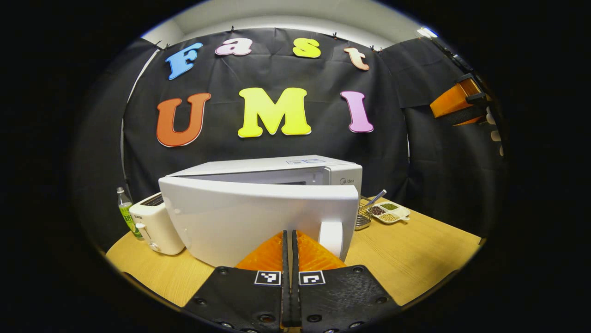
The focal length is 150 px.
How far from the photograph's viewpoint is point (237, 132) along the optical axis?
61.5 cm

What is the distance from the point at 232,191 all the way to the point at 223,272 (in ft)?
0.32

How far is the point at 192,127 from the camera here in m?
0.54

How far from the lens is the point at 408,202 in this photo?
2.547ft

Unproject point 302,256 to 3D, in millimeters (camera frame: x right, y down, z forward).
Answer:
(6, 75, 92)

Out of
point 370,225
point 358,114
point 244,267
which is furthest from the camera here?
point 358,114

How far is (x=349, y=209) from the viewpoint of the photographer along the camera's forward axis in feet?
0.44

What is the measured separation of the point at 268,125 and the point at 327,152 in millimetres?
324

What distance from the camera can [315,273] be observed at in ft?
0.21

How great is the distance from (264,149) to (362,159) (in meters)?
0.53

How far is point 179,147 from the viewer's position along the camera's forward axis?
0.52m

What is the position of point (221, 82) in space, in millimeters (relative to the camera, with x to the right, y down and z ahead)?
(-370, -494, 559)

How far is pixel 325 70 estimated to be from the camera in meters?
0.69

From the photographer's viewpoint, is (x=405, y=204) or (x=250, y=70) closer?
(x=250, y=70)

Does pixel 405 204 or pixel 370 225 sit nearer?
pixel 370 225

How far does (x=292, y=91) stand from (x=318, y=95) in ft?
0.48

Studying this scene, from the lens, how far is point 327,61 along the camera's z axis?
2.234ft

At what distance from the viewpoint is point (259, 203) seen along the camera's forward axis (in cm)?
14.2

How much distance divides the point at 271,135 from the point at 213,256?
0.58 m

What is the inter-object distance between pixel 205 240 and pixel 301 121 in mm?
663

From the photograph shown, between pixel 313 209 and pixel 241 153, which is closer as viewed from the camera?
pixel 313 209

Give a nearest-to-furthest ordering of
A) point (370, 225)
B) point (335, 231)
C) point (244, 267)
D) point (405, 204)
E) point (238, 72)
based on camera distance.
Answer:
point (244, 267) → point (335, 231) → point (370, 225) → point (238, 72) → point (405, 204)

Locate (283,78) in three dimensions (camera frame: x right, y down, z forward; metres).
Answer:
(-0.060, -0.542, 0.646)
